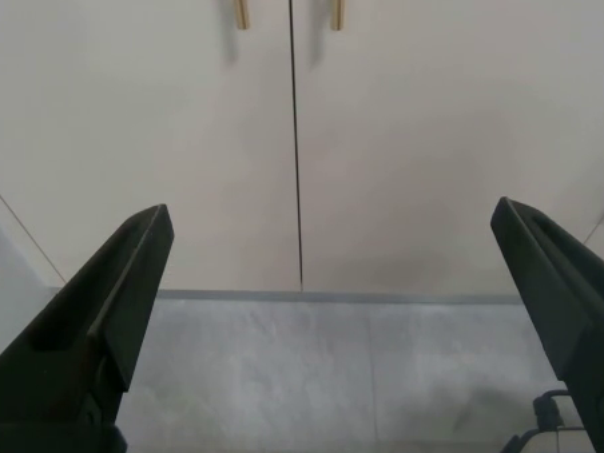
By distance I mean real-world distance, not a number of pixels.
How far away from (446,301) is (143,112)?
0.608 meters

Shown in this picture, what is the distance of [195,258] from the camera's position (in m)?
0.628

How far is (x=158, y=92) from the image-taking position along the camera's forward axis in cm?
43.0

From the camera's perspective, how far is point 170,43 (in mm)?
393

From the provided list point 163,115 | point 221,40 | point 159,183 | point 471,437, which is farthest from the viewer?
point 471,437

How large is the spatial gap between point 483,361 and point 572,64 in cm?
49.7

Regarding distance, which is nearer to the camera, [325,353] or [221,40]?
[221,40]

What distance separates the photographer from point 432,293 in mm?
702

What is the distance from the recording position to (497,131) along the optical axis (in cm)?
46.7

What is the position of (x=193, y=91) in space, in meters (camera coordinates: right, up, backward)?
(-0.106, 0.131, -0.429)

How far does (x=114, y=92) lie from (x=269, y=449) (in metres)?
0.524

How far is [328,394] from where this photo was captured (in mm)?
690

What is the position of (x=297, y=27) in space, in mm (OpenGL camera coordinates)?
(-5, 172, -382)

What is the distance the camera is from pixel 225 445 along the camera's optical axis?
0.639 m

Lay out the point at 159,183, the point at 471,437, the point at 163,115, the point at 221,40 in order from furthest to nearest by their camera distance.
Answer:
the point at 471,437, the point at 159,183, the point at 163,115, the point at 221,40

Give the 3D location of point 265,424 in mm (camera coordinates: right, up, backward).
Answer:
(-56, -299, -659)

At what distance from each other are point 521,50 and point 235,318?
0.581 m

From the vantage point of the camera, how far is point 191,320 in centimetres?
76.4

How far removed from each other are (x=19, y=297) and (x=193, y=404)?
304mm

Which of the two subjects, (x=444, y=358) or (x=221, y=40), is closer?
(x=221, y=40)

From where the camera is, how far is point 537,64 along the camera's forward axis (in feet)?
1.345

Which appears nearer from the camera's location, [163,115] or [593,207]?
[163,115]

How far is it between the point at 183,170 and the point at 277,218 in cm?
13.2
